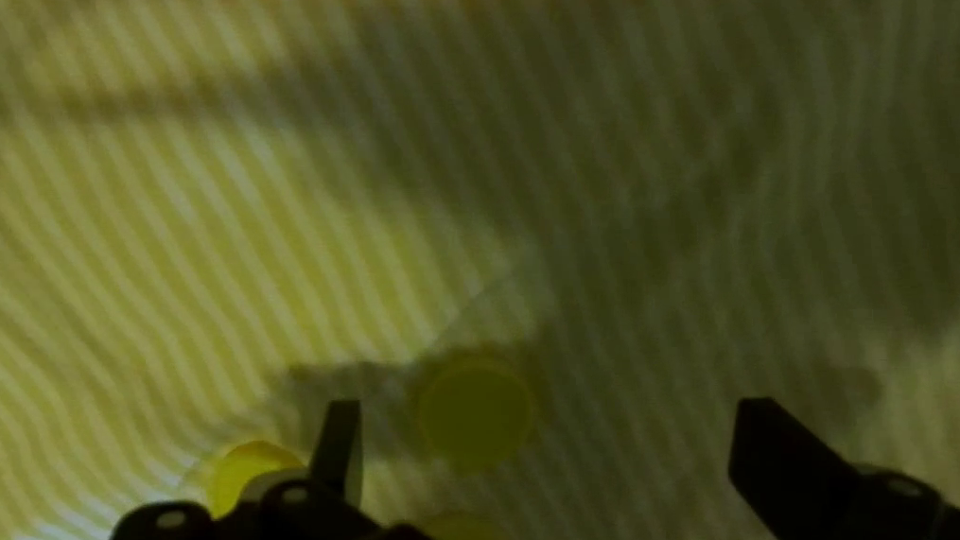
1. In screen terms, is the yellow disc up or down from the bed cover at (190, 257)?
Down.
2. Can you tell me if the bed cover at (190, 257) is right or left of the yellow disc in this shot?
Left.
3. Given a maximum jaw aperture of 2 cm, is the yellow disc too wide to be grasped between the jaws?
Yes.
